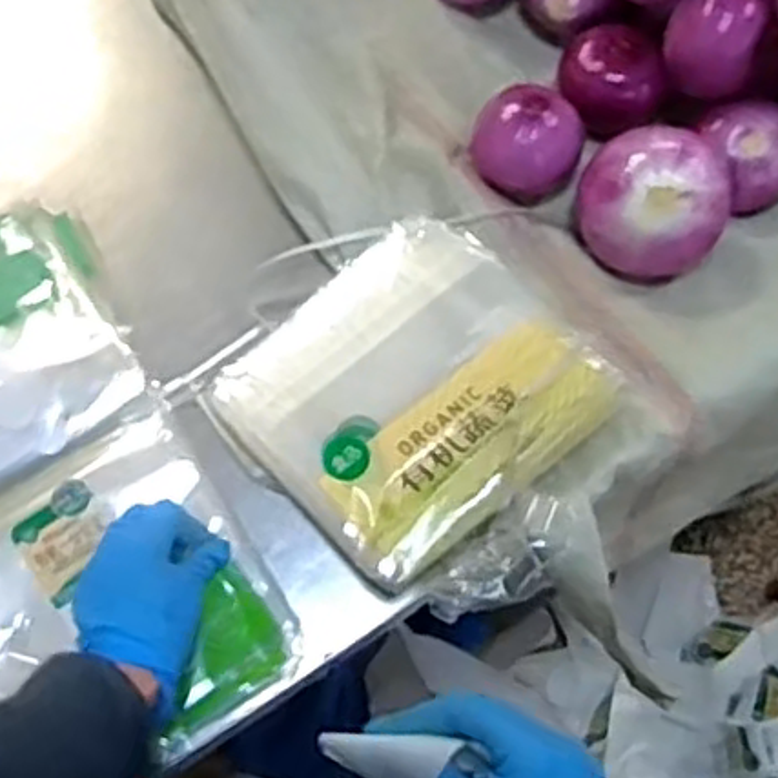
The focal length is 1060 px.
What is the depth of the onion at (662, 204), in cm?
74.5
